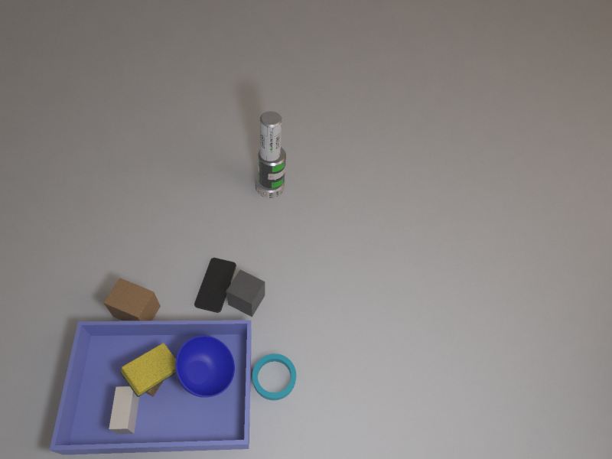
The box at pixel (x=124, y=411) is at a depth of 37.9 inches.
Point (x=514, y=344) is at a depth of 46.5 inches.
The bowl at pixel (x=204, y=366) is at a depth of 42.0 inches.
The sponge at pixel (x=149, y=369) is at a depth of 39.3 inches.
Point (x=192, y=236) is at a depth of 49.9 inches.
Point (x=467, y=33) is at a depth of 72.3 inches.
